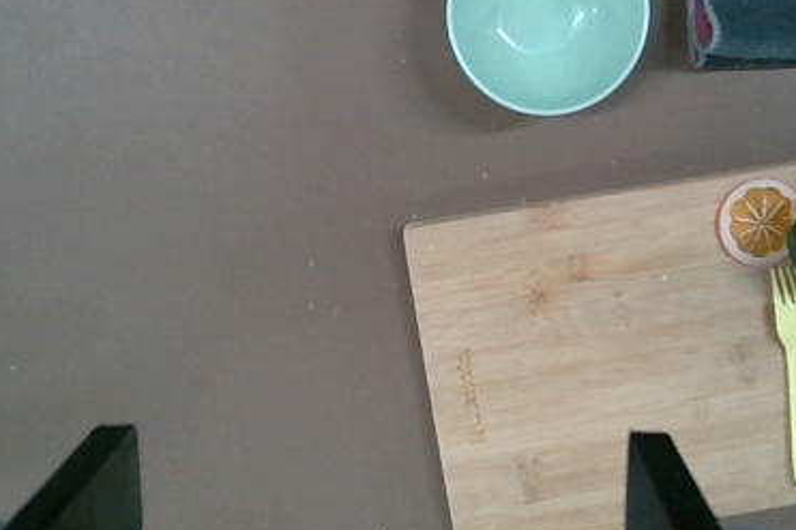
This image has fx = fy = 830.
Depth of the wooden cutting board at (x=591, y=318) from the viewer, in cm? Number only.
55

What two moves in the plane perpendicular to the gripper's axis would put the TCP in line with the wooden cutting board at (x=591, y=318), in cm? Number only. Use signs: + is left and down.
-11, 10

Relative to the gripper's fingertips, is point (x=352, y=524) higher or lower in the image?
lower

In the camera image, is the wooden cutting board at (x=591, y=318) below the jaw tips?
no

